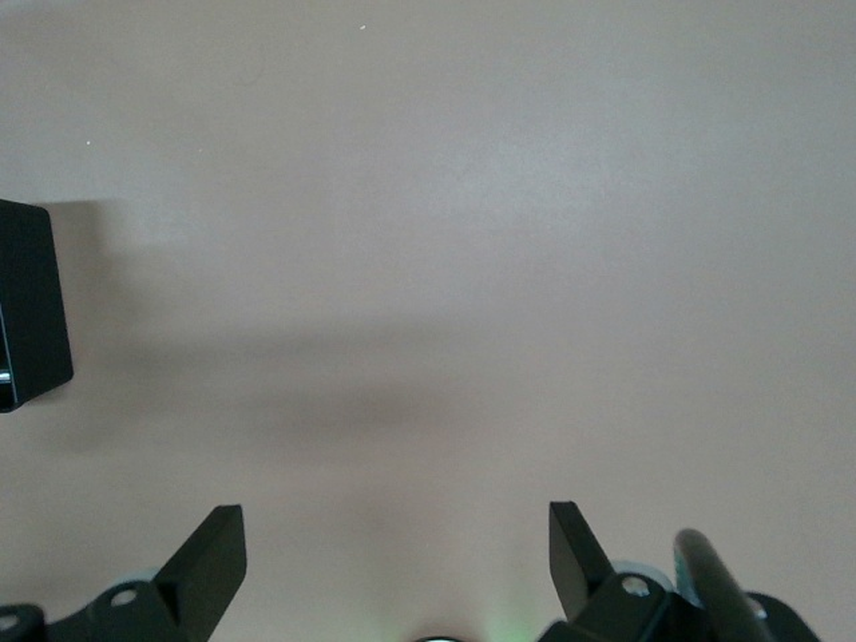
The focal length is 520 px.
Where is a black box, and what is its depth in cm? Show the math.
Pixel: (34, 347)
Edge pixels: (36, 207), (36, 395)
Size in the image = 395 - 207 = 188 px
Actual size ~ 22.5 cm
Depth = focal length * actual size / size in the image = 520 * 22.5 / 188 = 62.2 cm
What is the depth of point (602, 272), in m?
0.627
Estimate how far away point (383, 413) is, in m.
0.667
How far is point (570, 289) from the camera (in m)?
0.632
